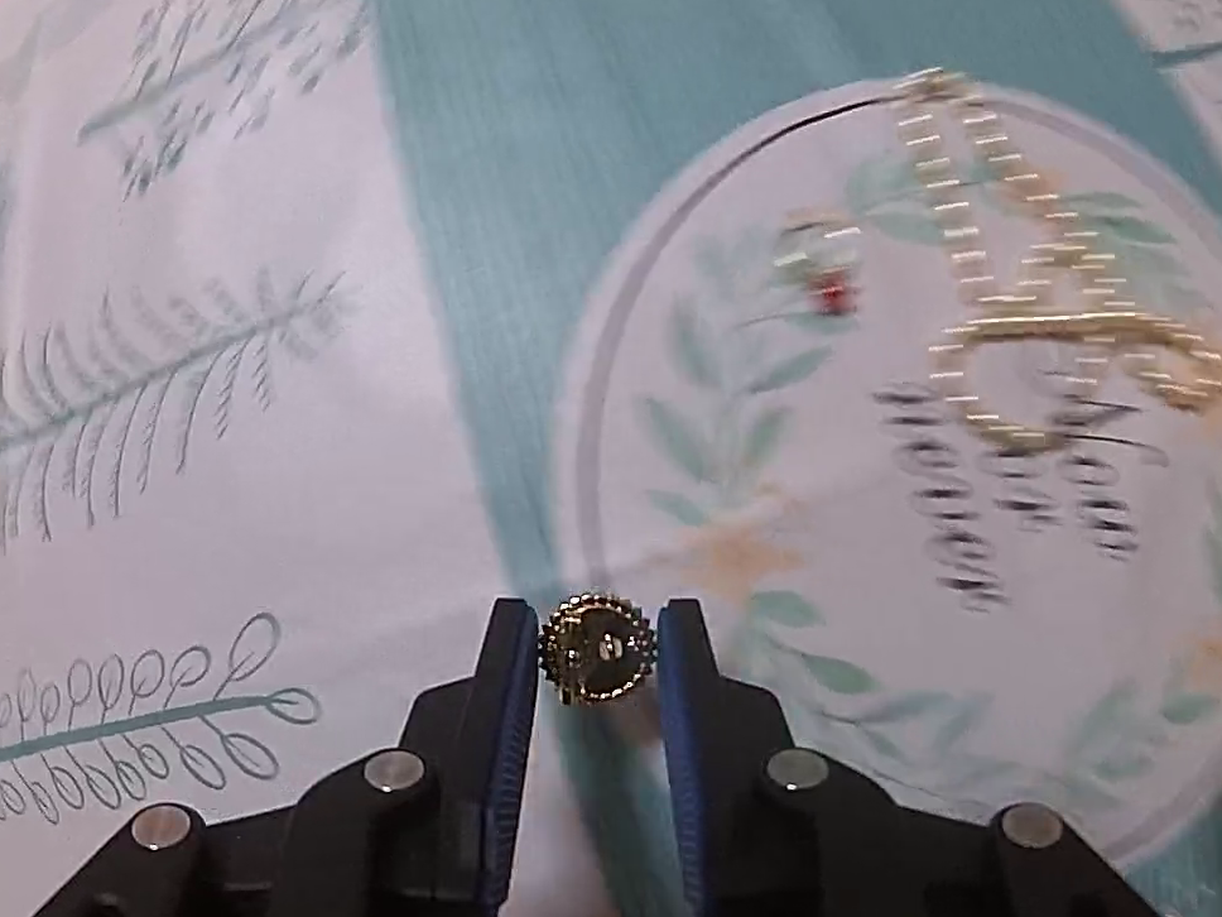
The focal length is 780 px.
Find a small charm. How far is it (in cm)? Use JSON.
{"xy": [595, 639], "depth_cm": 12.5}
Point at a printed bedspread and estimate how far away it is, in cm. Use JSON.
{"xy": [307, 279], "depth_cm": 17.7}
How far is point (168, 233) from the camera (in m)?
0.185
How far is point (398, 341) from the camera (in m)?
0.171
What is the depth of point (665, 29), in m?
0.188
